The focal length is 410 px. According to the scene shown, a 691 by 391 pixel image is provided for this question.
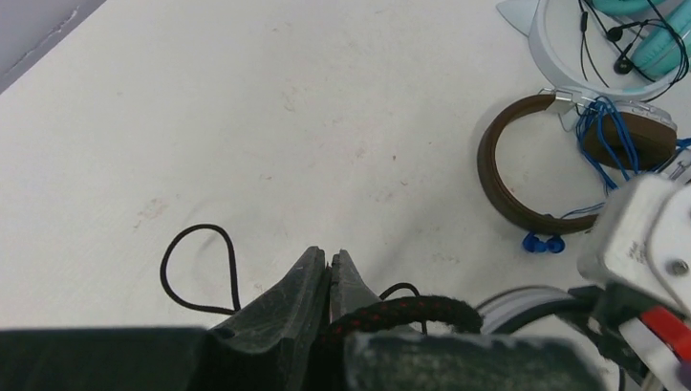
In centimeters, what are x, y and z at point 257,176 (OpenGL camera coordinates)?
(-9.0, 1.9, -42.7)

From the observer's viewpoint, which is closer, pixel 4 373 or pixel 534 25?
pixel 4 373

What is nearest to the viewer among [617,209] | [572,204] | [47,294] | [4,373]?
[4,373]

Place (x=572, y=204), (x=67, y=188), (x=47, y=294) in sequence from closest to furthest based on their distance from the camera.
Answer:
(x=47, y=294) < (x=67, y=188) < (x=572, y=204)

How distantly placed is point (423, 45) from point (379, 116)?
103 mm

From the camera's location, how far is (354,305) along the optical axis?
9.2 cm

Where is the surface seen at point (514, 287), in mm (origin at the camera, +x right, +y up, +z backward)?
(171, -93, -415)

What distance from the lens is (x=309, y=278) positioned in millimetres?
109

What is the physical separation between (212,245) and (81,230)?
0.129 metres

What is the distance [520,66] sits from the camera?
0.479 metres

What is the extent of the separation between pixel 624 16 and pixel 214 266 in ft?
1.809

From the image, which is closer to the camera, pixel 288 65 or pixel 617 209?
pixel 617 209

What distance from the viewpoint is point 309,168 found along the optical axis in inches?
17.01

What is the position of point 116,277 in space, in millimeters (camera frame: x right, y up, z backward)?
(-221, -79, -392)

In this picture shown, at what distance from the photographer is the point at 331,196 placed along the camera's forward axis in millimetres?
426

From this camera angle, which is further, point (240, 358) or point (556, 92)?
point (556, 92)

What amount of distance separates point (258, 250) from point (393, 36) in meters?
0.283

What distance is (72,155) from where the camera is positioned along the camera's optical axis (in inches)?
16.51

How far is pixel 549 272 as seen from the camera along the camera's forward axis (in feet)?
1.381

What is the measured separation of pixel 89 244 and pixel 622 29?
61.8cm

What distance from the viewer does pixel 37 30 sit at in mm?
435

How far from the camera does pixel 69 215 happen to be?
40.4 centimetres

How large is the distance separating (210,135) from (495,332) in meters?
0.334
